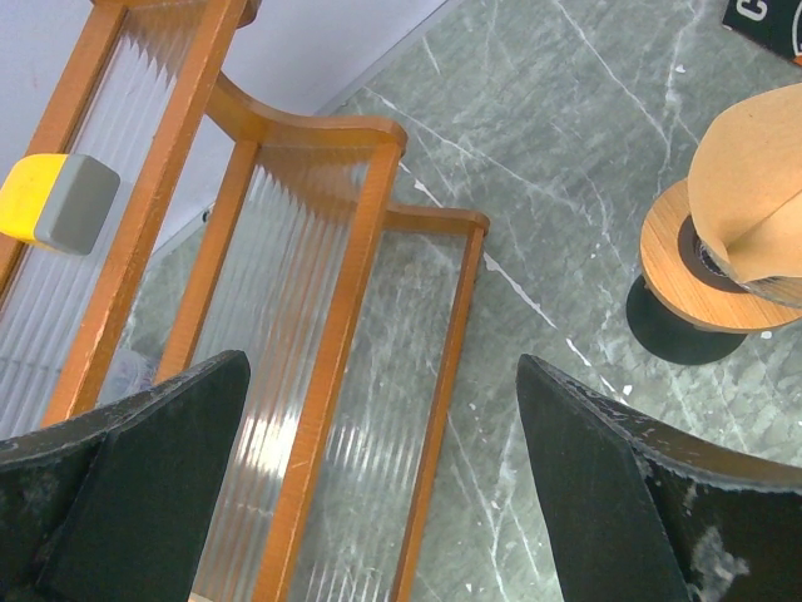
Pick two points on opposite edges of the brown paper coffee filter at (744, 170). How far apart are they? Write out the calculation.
Actual size: about 7.5 cm
Edge pixels: (744, 100), (744, 281)
Size in the image = 281 - 100 = 181 px
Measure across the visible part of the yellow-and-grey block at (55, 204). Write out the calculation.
Actual size: about 4.3 cm
Edge pixels: (45, 246), (67, 154)
Size in the image = sqrt((67 - 45)^2 + (246 - 154)^2) = 95 px
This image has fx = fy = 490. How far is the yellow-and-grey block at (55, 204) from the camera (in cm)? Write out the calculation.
Depth = focal length * actual size / size in the image = 490 * 4.3 / 95 = 22.2 cm
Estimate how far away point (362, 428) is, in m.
0.462
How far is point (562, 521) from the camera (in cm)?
11.3
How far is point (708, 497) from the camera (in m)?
0.061
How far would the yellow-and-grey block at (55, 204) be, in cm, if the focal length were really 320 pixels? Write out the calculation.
Depth = focal length * actual size / size in the image = 320 * 4.3 / 95 = 14.5 cm
